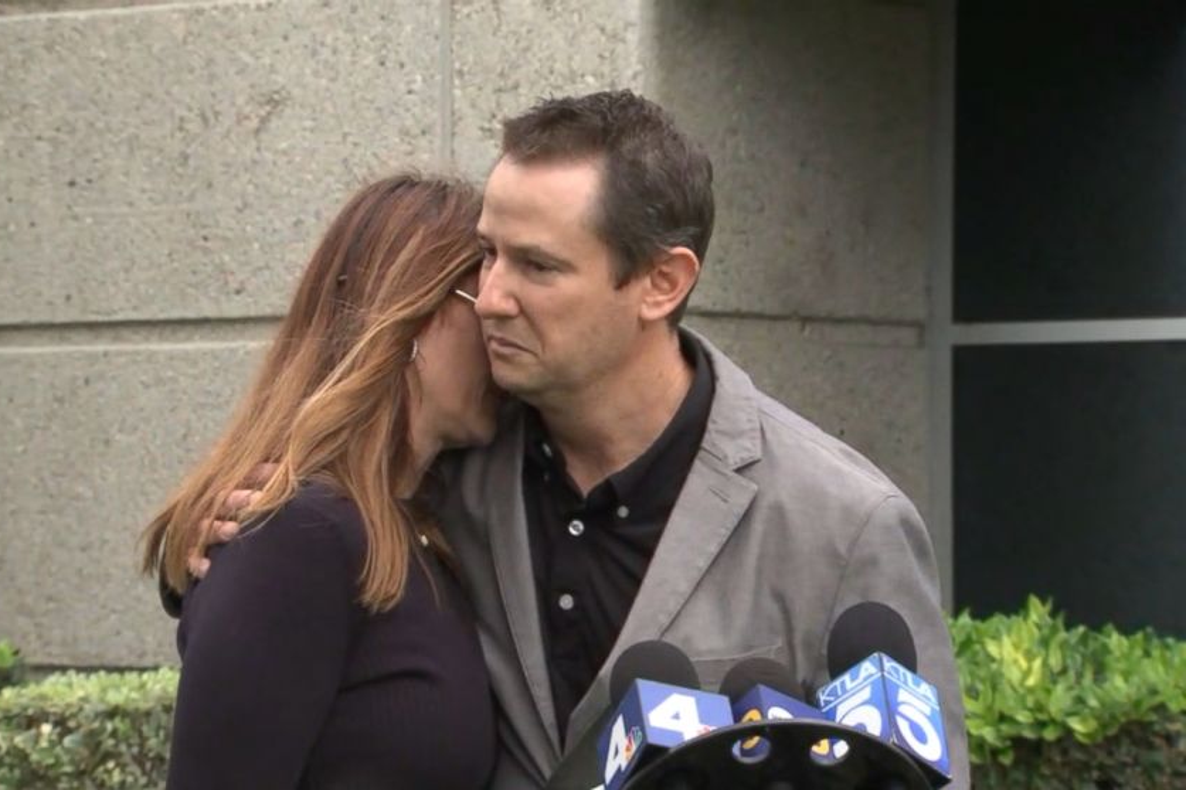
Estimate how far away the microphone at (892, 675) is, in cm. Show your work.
Opposite edges: (854, 605), (936, 789)
Actual size across the line of sight: about 22.9 cm
Apparent size = sqrt((936 - 854)^2 + (789 - 605)^2) = 201 px
Focal length: about 2390 px
Depth = focal length * actual size / apparent size = 2390 * 22.9 / 201 = 272.3 cm
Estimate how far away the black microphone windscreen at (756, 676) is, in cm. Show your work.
Opposite edges: (719, 689), (802, 689)
Actual size across the line of sight: about 9.8 cm
Apparent size = 802 - 719 = 83 px
Depth = focal length * actual size / apparent size = 2390 * 9.8 / 83 = 282.2 cm
